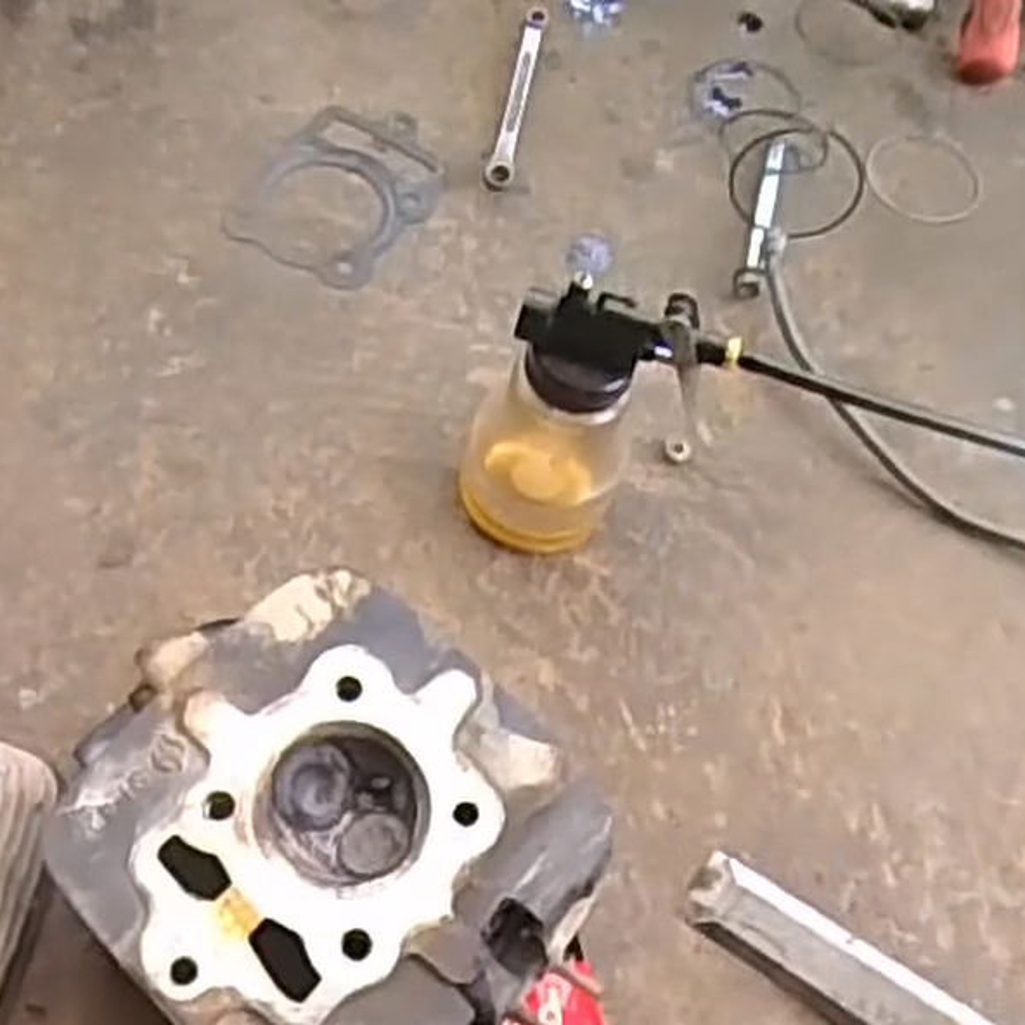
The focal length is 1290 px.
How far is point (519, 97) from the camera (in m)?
0.712
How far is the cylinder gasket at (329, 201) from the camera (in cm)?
68.1
